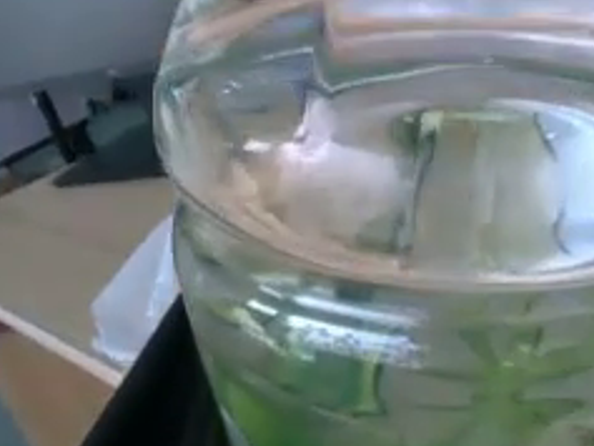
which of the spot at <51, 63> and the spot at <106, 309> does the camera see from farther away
the spot at <51, 63>
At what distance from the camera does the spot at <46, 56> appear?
~45.8 inches
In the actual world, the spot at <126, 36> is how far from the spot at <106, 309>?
~21.6 inches
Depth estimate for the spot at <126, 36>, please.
~42.5 inches
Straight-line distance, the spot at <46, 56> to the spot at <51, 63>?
~0.5 inches
